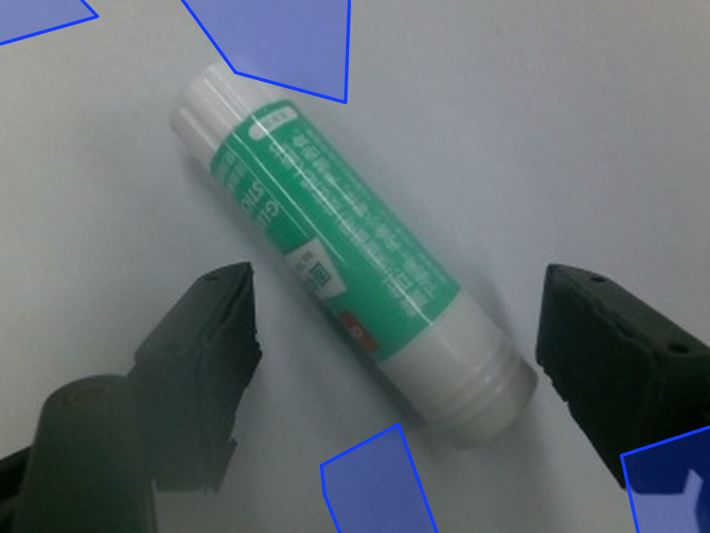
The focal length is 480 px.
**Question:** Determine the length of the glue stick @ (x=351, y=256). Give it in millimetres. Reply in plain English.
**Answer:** Around 95 mm long.

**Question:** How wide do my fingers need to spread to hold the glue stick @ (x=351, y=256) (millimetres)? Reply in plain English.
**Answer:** Approximately 24 mm.

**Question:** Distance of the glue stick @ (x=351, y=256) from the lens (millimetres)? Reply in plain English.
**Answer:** Its depth is about 97 mm.

